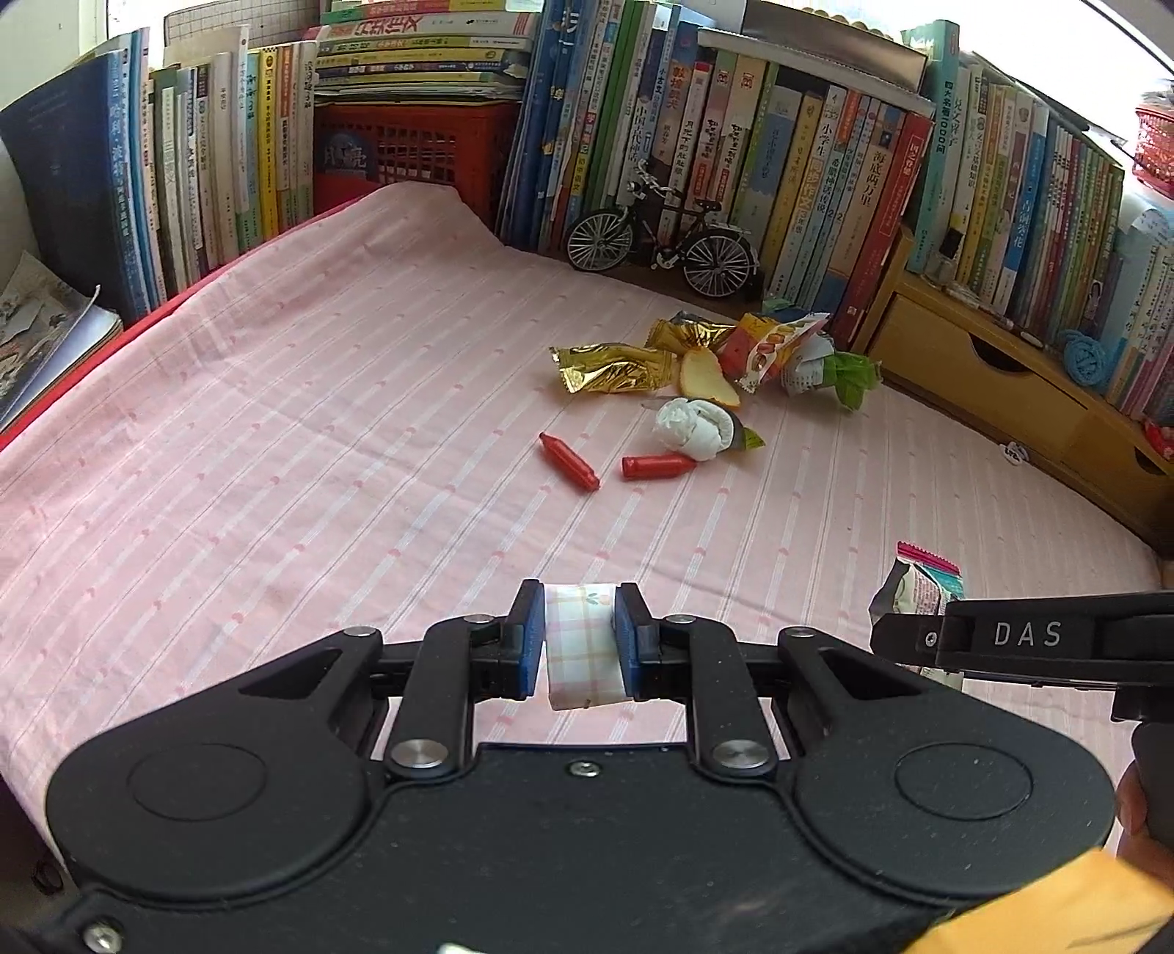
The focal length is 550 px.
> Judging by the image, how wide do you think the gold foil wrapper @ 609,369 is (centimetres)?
3.2 cm, roughly.
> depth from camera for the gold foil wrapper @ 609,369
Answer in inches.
Somewhere near 13.6 in.
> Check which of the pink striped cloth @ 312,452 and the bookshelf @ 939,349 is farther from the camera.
The bookshelf lies farther out.
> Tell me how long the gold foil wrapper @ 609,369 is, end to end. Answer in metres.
Approximately 0.074 m.
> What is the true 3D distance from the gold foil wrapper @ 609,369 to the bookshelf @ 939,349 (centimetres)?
They're about 30.5 cm apart.
